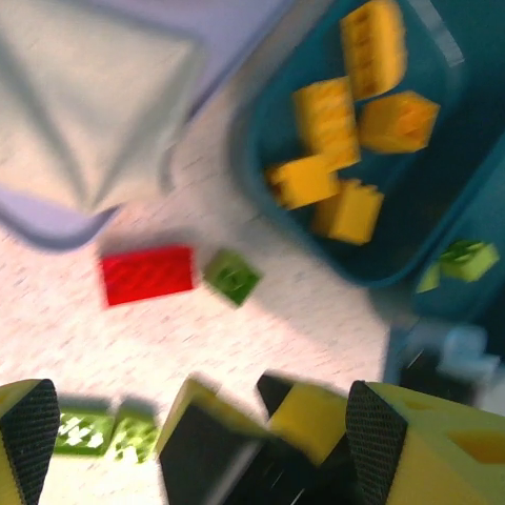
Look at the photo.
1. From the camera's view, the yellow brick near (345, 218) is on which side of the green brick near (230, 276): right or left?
right
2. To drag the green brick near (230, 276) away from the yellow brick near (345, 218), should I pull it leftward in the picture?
yes
